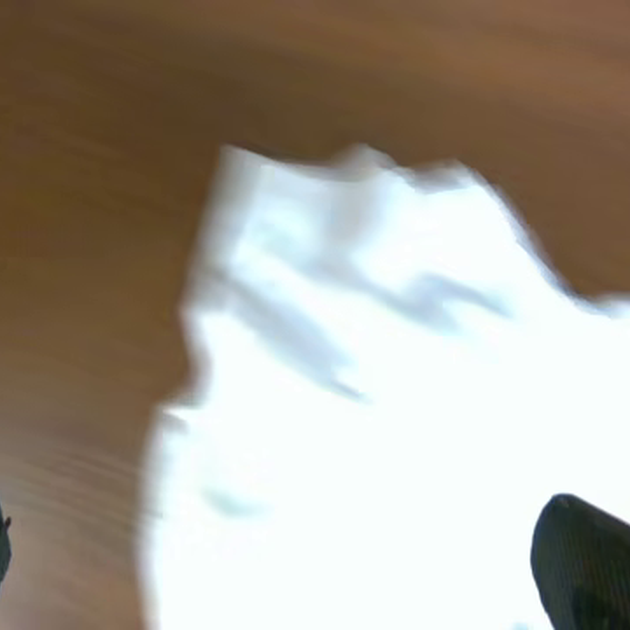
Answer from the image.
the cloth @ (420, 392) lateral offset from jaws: 0.070 m right
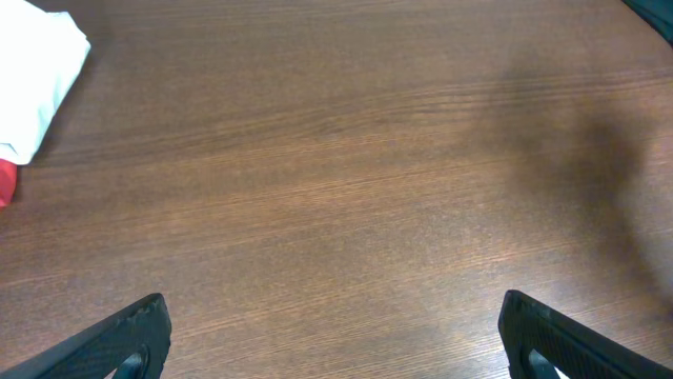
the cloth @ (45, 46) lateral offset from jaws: 0.284 m left
